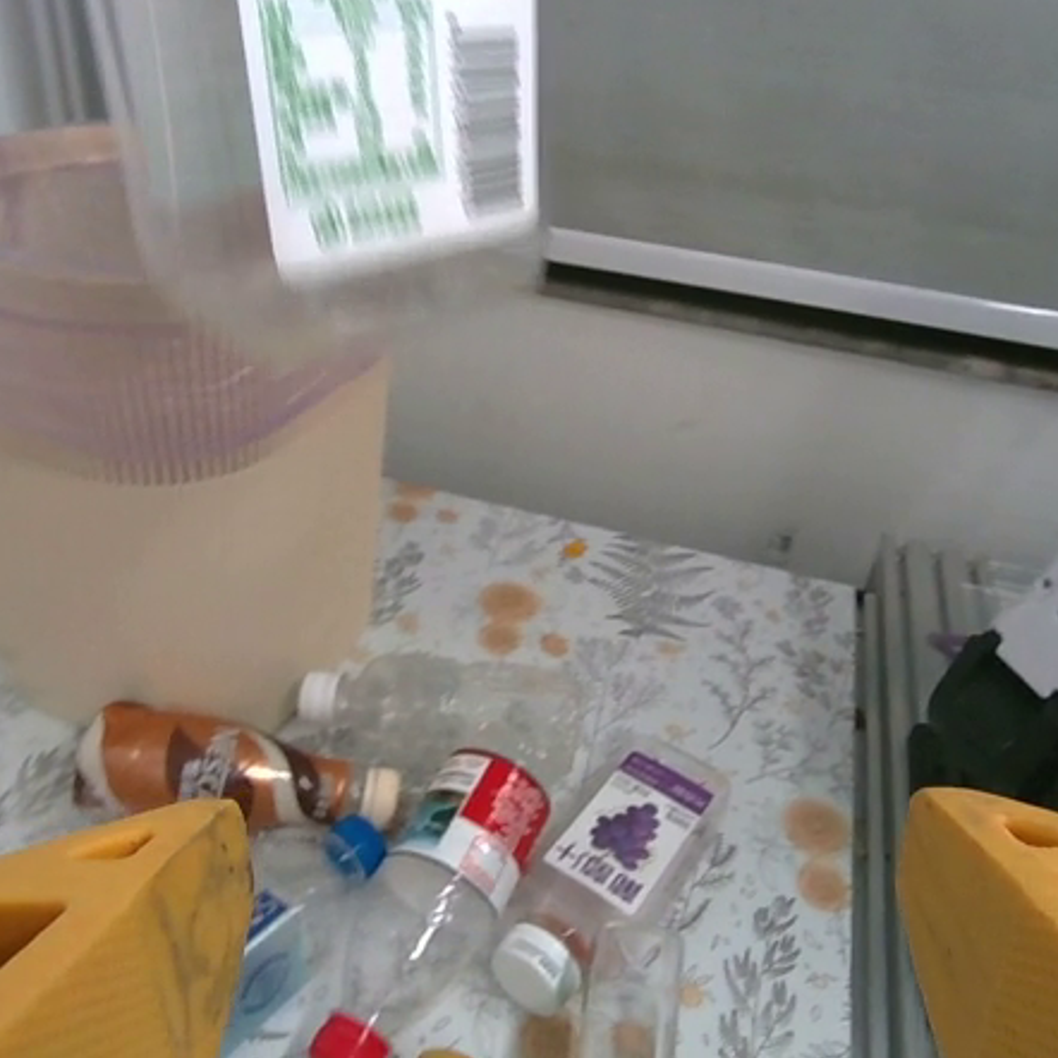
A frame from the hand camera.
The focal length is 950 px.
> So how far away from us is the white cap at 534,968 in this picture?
42.0 cm
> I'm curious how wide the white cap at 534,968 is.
3.8 cm
